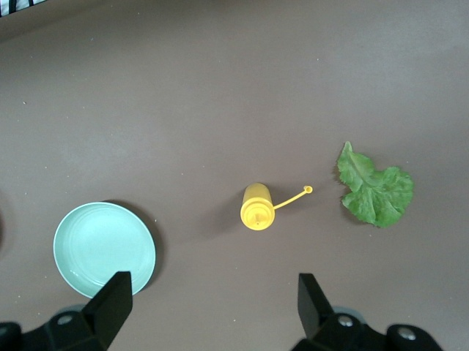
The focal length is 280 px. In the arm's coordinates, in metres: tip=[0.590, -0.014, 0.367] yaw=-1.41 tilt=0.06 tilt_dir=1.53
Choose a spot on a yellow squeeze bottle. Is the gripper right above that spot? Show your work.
Yellow squeeze bottle: at (256, 208)
Going straight down, the gripper lands at: (241, 188)
Error right in the picture ≈ 0.025 m
Error up in the picture ≈ -0.007 m
Picture right, in the arm's axes = (cos(yaw), sin(yaw)) = (cos(-1.41), sin(-1.41)) = (0.160, -0.987)
Picture up, in the arm's axes = (-sin(yaw), cos(yaw)) = (0.987, 0.160)
Move = error right × picture right + error up × picture up = 0.025 × (0.160, -0.987) + (-0.007) × (0.987, 0.160) = (-0.003, -0.026) m
Goal = tip + move = (0.590, -0.014) + (-0.003, -0.026) = (0.587, -0.040) m
Length of the move = √((-0.003)² + (-0.026)²) = 0.026 m
Lined up (within 0.02 m)? 0.026 ≥ 0.02, so no
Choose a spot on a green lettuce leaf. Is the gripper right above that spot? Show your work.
Green lettuce leaf: at (374, 192)
Going straight down, the gripper lands at: (241, 188)
Error right in the picture ≈ 0.242 m
Error up in the picture ≈ -0.010 m
Picture right, in the arm's axes = (cos(yaw), sin(yaw)) = (cos(-1.41), sin(-1.41)) = (0.160, -0.987)
Picture up, in the arm's axes = (-sin(yaw), cos(yaw)) = (0.987, 0.160)
Move = error right × picture right + error up × picture up = 0.242 × (0.160, -0.987) + (-0.010) × (0.987, 0.160) = (0.029, -0.240) m
Goal = tip + move = (0.590, -0.014) + (0.029, -0.240) = (0.619, -0.254) m
Length of the move = √(0.029² + (-0.240)²) = 0.242 m
Lined up (within 0.02 m)? 0.242 ≥ 0.02, so no
